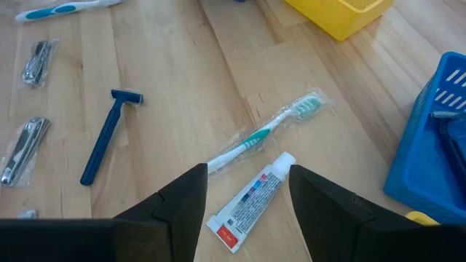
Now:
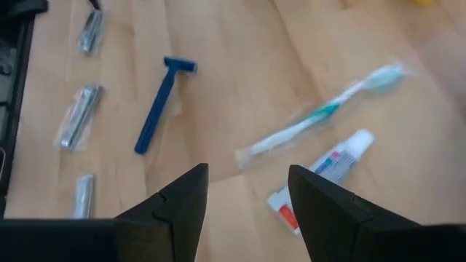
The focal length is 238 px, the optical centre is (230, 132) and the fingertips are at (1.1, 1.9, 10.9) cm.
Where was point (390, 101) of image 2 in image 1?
[312, 126]
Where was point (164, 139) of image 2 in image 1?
[111, 169]
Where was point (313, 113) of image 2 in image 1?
[248, 139]
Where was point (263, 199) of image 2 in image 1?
[204, 221]
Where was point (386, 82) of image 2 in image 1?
[308, 110]
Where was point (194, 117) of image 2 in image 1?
[140, 147]
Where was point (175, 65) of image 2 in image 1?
[122, 98]
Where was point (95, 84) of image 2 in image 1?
[40, 116]
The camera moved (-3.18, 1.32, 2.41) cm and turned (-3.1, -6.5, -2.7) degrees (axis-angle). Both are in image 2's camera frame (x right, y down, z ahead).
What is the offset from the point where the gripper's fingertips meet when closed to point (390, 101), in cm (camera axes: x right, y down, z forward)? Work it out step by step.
Same point in image 1: (312, 126)
Lens distortion: small
Without the rotation = (312, 126) rotated by (3.1, 6.5, 2.7) degrees = (344, 117)
Shift in x = 344 - 390 = -46 px
Pixels from centre = 344 - 230 = 114 px
Depth = (focal length * move right - pixels from centre * move ahead) / shift = (238 * (-3.18) - 114 * 2.41) / (-46) = (-756.84 - 274.74) / (-46) = -1031.58 / (-46) = 22.4 cm
Right of the camera ≈ 15.2 cm
Down from the camera ≈ -3.0 cm
From the fingertips = (right, down, depth) - fingertips = (15.2, -3.0, 22.4) - (1.1, 1.9, 10.9) = (14.1, -4.9, 11.5) cm
Between the fingers? no
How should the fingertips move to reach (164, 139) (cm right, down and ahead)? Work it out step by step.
Same point in image 1: (111, 169)
Lens distortion: small
Without the rotation = (111, 169) rotated by (3.1, 6.5, 2.7) degrees = (142, 150)
Shift in x = 142 - 164 = -22 px
Pixels from centre = 142 - 230 = -88 px
Depth = (focal length * move right - pixels from centre * move ahead) / shift = (238 * (-3.18) - (-88) * 2.41) / (-22) = (-756.84 - (-212.08)) / (-22) = -544.76 / (-22) = 24.8 cm
Right of the camera = (x - centre x) * depth / focal length = (164 - 230) * 24.8 / 238 = -6.9 cm
Down from the camera = (y - centre y) * depth / focal length = (139 - 132) * 24.8 / 238 = 0.7 cm
From the fingertips = (right, down, depth) - fingertips = (-6.9, 0.7, 24.8) - (1.1, 1.9, 10.9) = (-8.0, -1.2, 13.9) cm
Between the fingers? no
